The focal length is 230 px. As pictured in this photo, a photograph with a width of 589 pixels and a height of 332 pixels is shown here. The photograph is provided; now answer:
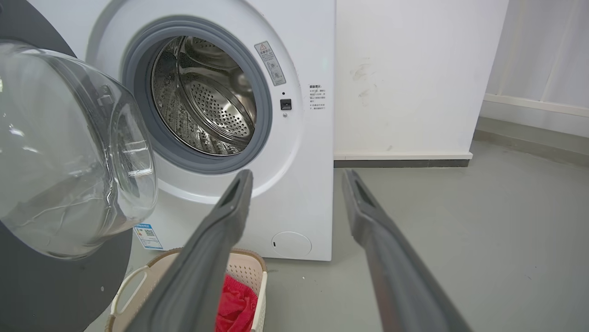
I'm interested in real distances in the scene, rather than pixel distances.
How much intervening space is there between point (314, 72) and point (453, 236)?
0.708m

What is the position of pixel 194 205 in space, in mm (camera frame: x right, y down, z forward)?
(-261, 109, 610)

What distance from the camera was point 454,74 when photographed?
0.895m

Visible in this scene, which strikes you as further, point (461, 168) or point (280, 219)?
point (461, 168)

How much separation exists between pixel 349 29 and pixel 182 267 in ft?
3.301

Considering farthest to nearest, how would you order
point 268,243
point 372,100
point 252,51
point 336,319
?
point 372,100, point 268,243, point 336,319, point 252,51

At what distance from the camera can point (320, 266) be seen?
0.679m

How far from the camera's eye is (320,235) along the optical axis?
610mm

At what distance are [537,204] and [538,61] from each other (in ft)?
2.910

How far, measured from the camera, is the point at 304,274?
66.2 cm

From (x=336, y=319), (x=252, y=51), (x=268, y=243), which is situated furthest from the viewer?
(x=268, y=243)

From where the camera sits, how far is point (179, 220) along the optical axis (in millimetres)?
648

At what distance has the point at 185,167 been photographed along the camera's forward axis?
578mm

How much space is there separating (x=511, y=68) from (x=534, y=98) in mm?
221

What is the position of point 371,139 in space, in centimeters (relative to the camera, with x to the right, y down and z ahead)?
(37.2, -11.6, 106.7)

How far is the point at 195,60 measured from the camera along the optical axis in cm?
80.5

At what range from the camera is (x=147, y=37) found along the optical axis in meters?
0.441

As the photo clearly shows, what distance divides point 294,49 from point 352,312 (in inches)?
24.03

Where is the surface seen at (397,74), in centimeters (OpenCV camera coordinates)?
(43.1, -37.0, 92.0)

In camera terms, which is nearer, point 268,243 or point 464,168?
point 268,243

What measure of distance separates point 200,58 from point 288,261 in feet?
2.463

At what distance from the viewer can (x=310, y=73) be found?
0.412 m

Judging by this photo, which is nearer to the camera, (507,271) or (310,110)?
(310,110)
